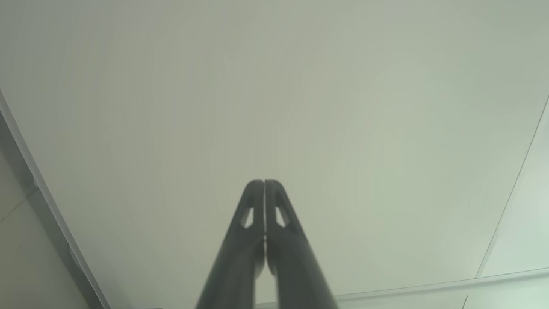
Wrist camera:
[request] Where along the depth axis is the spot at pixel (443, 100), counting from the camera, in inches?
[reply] 25.9 inches.
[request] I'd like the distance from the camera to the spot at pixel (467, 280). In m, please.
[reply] 0.935 meters.
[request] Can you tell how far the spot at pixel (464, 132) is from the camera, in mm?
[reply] 699 millimeters.
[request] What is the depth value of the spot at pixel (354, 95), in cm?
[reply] 63.3 centimeters.
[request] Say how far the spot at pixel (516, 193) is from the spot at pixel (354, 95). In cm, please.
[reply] 56.4 centimeters.
